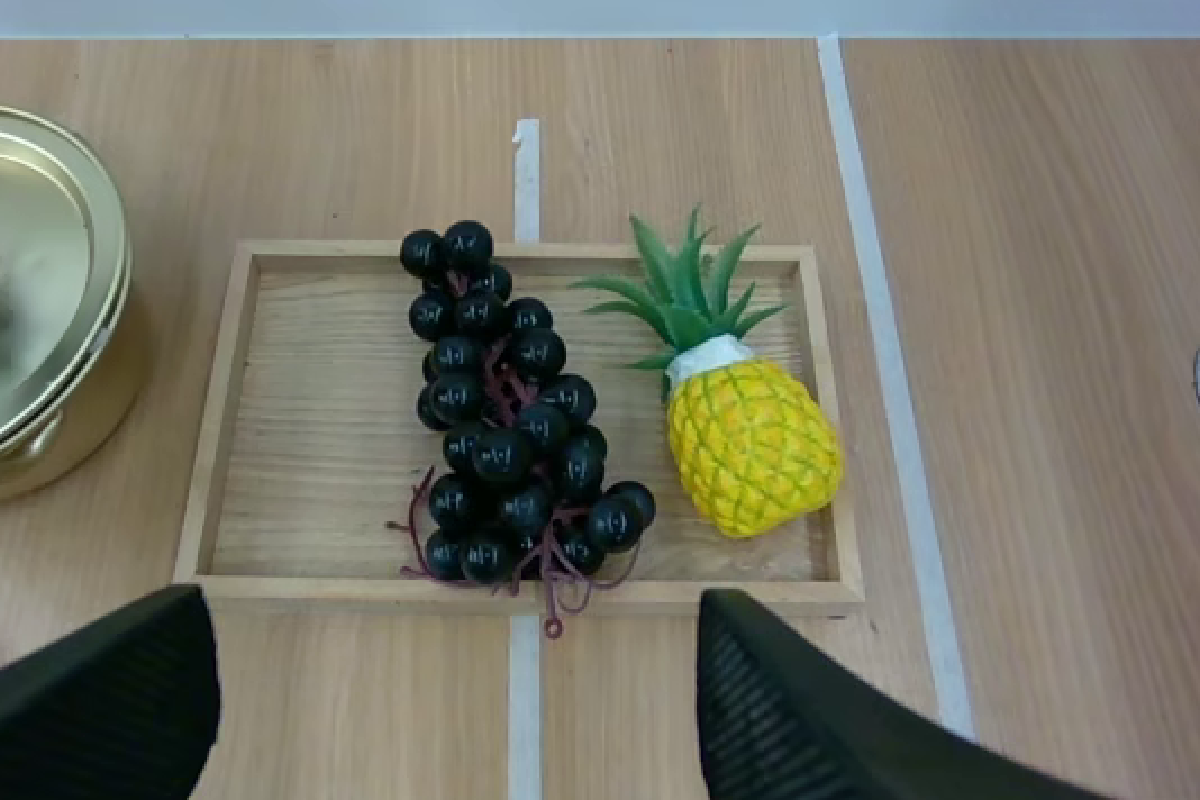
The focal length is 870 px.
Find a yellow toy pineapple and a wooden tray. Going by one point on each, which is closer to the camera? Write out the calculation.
Yellow toy pineapple: at (756, 448), depth ≈ 30.9 cm
Wooden tray: at (315, 448), depth ≈ 36.9 cm
Depths: 30.9 < 36.9
Answer: yellow toy pineapple
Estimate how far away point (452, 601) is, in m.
0.33
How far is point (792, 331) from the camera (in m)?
0.39
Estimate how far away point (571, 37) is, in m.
0.48
